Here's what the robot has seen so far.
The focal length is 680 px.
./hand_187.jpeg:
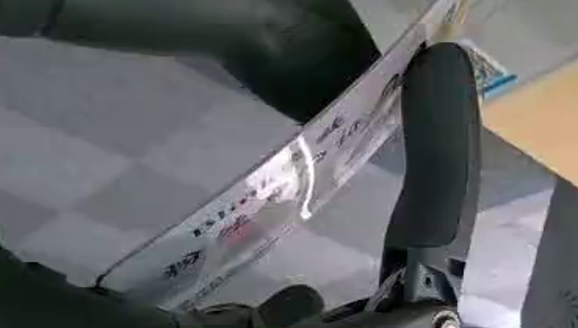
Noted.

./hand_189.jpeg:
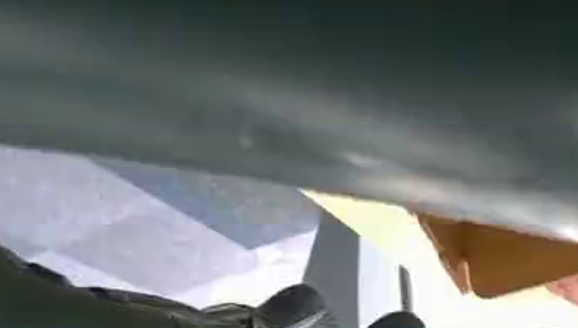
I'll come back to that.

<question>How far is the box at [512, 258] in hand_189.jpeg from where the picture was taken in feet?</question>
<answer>1.1</answer>
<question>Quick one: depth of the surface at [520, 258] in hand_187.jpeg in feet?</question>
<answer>8.1</answer>
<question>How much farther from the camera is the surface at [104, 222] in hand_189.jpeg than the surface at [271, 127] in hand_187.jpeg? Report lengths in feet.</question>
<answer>1.2</answer>
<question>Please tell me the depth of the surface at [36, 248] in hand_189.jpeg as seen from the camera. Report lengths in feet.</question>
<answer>8.2</answer>
